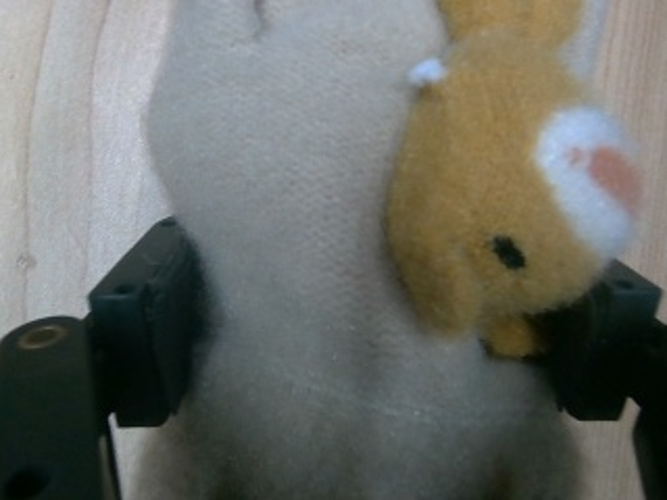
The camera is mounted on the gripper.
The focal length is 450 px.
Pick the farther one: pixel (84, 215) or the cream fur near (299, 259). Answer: pixel (84, 215)
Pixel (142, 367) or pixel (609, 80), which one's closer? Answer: pixel (142, 367)
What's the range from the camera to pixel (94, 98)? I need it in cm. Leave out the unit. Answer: 10.6
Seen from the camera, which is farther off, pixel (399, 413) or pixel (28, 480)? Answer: pixel (399, 413)
